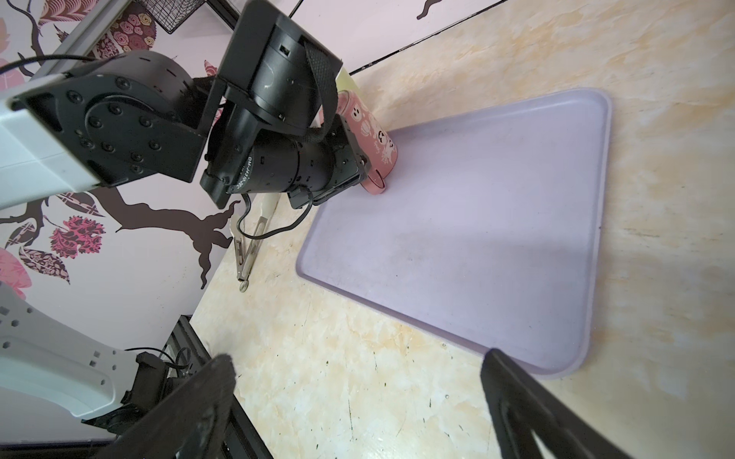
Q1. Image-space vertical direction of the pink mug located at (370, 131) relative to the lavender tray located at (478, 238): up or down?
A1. up

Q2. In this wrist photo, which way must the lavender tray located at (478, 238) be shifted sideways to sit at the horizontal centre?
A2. left

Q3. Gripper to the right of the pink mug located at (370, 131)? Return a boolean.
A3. false

